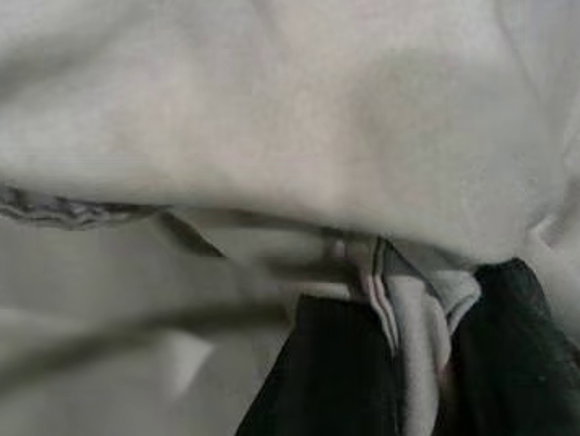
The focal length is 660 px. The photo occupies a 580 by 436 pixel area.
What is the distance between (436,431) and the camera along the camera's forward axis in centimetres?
6.5

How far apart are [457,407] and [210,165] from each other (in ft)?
0.118

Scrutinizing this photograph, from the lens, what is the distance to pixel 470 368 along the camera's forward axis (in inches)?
2.54

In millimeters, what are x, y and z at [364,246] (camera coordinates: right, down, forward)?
(8, 3, 70)

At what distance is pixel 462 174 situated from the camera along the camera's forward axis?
0.223 ft

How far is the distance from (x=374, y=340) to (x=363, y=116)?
0.93 inches

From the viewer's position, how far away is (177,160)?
72mm

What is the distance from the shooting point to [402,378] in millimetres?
68

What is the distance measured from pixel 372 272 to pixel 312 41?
0.026 meters

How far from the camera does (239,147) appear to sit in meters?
0.071

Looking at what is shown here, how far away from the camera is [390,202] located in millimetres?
69

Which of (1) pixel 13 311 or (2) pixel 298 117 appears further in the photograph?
(1) pixel 13 311

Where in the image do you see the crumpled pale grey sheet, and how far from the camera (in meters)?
(324, 52), 0.072 meters

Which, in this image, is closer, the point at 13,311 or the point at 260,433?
the point at 260,433

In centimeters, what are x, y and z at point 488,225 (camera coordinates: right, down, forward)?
(2.1, 0.1, 7.0)

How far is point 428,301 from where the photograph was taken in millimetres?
69
